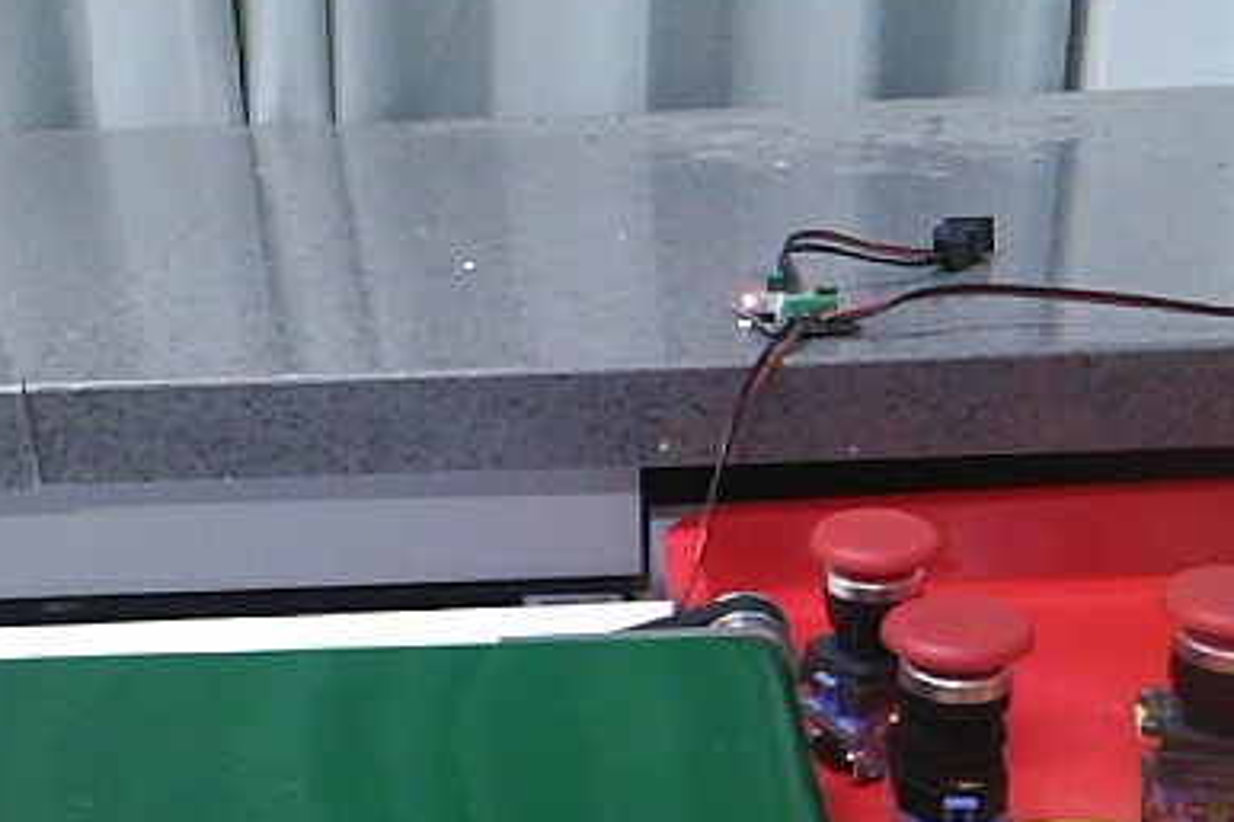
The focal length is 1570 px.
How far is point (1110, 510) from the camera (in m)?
0.591
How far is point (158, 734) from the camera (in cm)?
38.8
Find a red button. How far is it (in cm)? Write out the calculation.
Pixel: (957, 638)
Edges: (883, 636), (1034, 636)
Size in the image = 1034 - 883 = 151 px
Actual size ~ 3.7 cm
Depth = focal length * actual size / size in the image = 1570 * 3.7 / 151 = 38.5 cm
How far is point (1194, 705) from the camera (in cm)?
41.8
